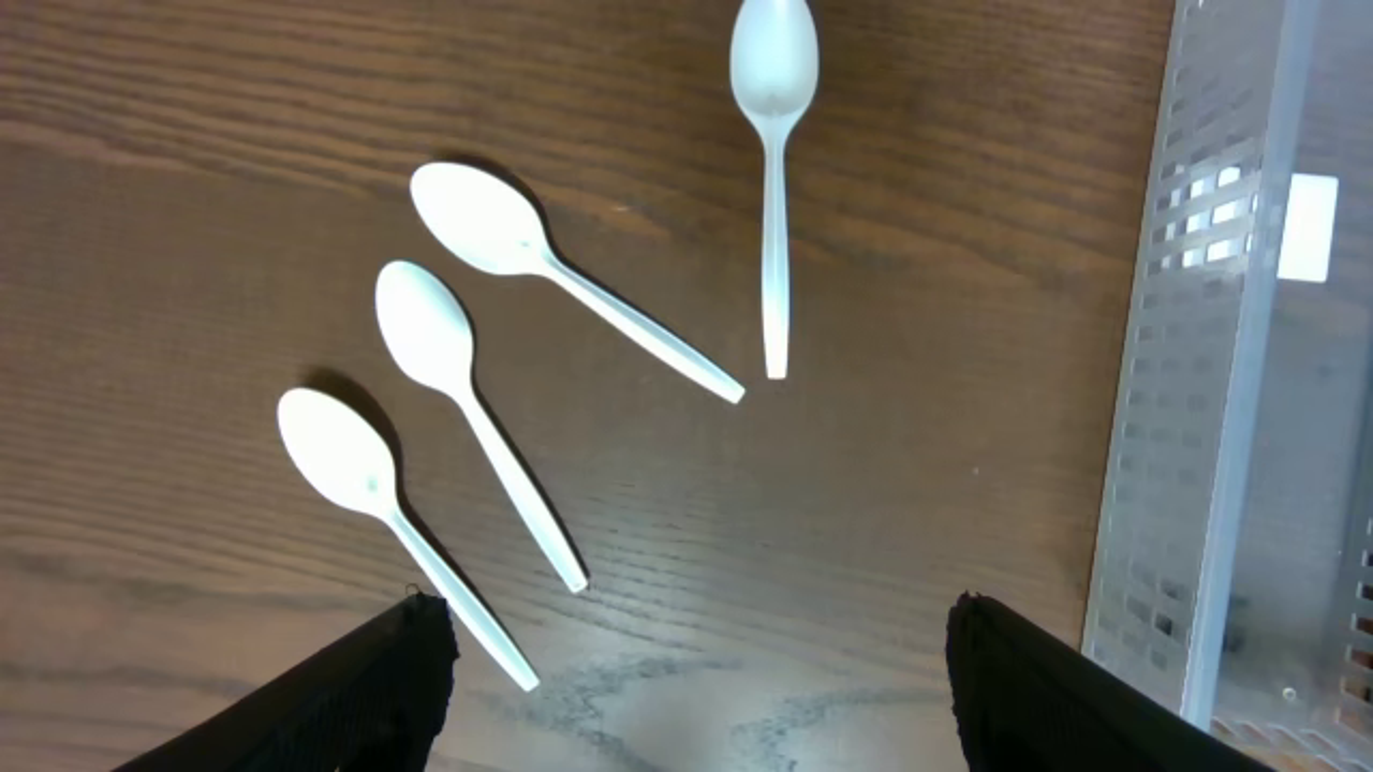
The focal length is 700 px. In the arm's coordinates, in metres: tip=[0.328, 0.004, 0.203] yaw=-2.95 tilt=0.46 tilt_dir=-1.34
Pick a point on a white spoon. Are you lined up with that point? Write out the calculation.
White spoon: at (775, 46)
Spot straight below the gripper: (699, 465)
Offset right in the image ≈ 0.031 m
Offset up in the image ≈ 0.178 m
Image right, in the arm's axes = (cos(yaw), sin(yaw)) = (cos(-2.95), sin(-2.95)) = (-0.982, -0.190)
Image up, in the arm's axes = (-sin(yaw), cos(yaw)) = (0.190, -0.982)
Move = offset right · image right + offset up · image up = 0.031 · (-0.982, -0.190) + 0.178 · (0.190, -0.982) = (0.003, -0.181) m
Goal = tip + move = (0.328, 0.004) + (0.003, -0.181) = (0.331, -0.177) m
Length of the move = √(0.003² + (-0.181)²) = 0.181 m
Lined up (within 0.02 m)? 0.181 ≥ 0.02, so no
